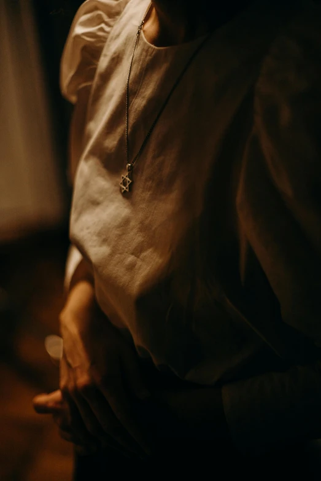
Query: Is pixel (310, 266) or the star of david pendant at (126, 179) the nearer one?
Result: Pixel (310, 266), it seems.
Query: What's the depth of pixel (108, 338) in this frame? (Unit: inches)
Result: I'd say 20.1 inches.
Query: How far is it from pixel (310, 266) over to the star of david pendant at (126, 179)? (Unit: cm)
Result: The distance is about 18.6 centimeters.
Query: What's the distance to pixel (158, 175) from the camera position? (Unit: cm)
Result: Roughly 43.6 centimeters from the viewpoint.
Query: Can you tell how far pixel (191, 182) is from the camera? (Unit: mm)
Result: 412 millimeters or so.
